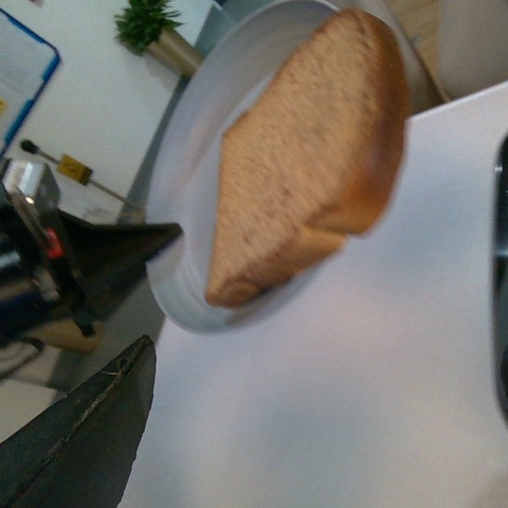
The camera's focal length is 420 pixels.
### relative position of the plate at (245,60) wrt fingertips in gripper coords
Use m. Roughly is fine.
left 0.04, up 0.04, forward 0.23

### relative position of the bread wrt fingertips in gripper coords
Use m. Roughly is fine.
left 0.00, up 0.02, forward 0.08

